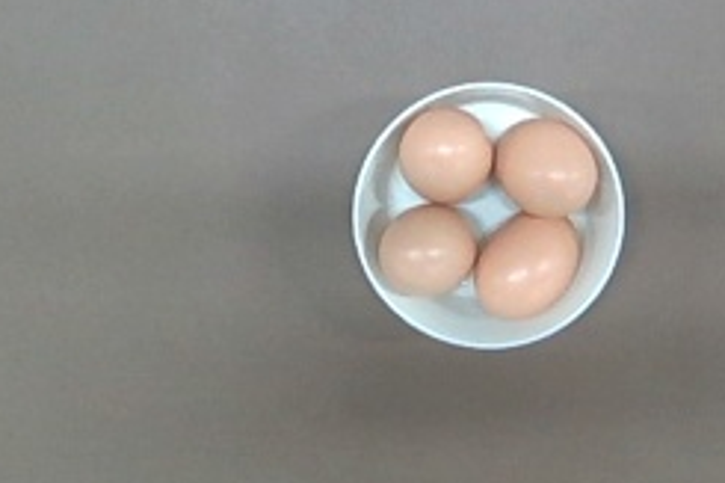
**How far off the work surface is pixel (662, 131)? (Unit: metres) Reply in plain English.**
It's 0.000 metres up.

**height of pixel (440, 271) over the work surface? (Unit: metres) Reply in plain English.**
Its height is 0.051 metres.

